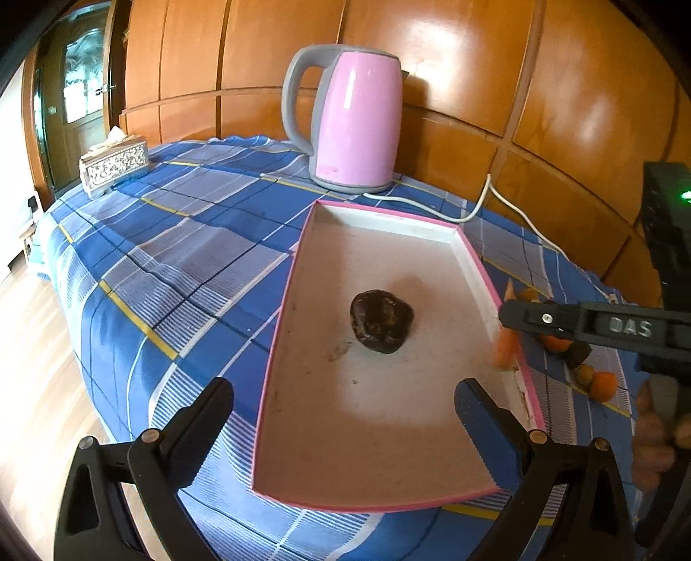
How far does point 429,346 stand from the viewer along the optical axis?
8.08 inches

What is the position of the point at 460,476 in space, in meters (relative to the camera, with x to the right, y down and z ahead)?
(0.077, 0.114, 0.133)

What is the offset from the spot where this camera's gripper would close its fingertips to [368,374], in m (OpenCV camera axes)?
(0.018, 0.017, 0.050)

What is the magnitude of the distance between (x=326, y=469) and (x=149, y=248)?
0.964 ft

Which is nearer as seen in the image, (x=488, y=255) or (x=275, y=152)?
(x=488, y=255)

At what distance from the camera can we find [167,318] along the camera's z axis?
0.612 ft

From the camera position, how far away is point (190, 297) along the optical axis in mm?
206

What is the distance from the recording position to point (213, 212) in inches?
12.46

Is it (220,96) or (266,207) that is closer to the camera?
(266,207)

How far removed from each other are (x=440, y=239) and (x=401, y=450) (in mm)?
260

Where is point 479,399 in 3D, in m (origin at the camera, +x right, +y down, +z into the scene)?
(0.051, 0.037, 0.086)

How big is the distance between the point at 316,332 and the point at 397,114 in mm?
353

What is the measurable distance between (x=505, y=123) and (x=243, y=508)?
2.143 ft

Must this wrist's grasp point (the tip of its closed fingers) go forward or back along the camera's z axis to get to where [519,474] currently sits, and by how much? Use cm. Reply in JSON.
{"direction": "back", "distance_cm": 8.0}

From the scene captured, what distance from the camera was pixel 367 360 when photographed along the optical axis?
0.189 meters

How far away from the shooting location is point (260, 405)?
12.6 centimetres

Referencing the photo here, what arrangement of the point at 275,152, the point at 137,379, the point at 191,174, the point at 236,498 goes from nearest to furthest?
the point at 236,498 → the point at 137,379 → the point at 191,174 → the point at 275,152

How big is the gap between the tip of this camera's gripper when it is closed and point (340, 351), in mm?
62

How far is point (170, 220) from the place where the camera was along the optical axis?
297 millimetres

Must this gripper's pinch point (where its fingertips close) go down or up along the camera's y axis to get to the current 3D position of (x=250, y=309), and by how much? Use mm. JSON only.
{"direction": "up", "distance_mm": 28}

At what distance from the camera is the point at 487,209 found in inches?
18.87

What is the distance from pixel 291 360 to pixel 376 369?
6.1 centimetres

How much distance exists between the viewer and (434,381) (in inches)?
7.21

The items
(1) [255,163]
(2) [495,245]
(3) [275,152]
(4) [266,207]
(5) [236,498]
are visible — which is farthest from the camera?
(3) [275,152]

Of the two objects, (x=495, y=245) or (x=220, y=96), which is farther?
(x=220, y=96)

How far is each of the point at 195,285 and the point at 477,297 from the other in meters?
0.276

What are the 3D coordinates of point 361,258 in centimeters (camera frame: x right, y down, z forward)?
(1.9, -4.4, 27.3)
